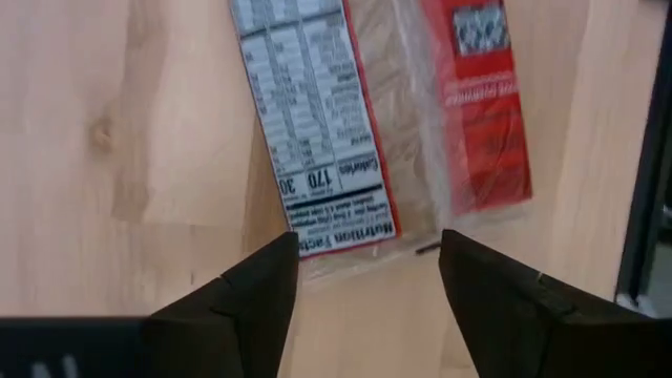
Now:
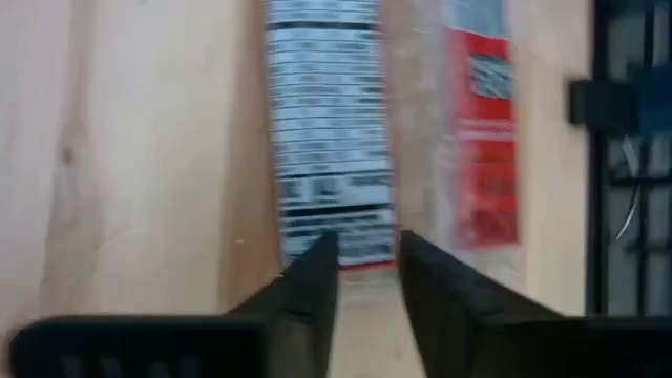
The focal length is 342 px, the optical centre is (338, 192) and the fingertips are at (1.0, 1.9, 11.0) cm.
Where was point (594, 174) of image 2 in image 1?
[666, 72]
